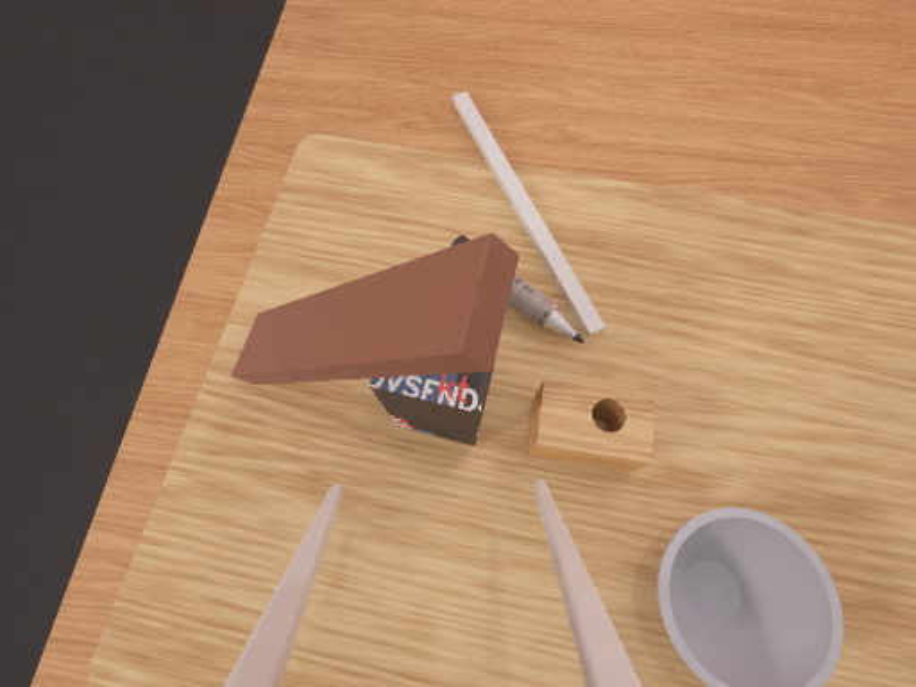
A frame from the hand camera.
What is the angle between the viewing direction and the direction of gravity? 20 degrees
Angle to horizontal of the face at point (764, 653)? 56 degrees
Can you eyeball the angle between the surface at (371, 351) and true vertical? 45 degrees
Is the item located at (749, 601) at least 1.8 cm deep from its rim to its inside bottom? yes
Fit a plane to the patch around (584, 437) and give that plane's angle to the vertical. 90 degrees
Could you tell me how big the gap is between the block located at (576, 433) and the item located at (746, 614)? 3.2 cm
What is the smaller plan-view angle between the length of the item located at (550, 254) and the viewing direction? 22 degrees
